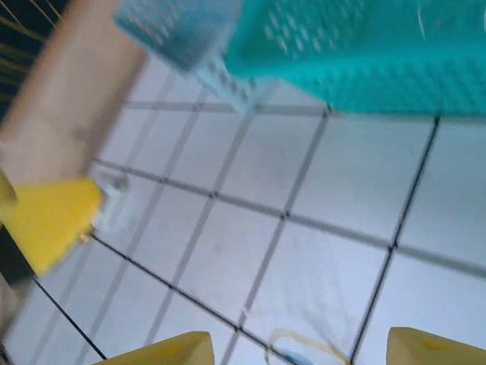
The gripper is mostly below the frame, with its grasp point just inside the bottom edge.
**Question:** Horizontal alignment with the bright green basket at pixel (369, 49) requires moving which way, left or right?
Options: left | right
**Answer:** right

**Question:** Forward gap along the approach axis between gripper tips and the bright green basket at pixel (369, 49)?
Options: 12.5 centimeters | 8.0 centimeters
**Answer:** 12.5 centimeters

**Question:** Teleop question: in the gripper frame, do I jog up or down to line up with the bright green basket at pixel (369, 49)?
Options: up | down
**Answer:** up

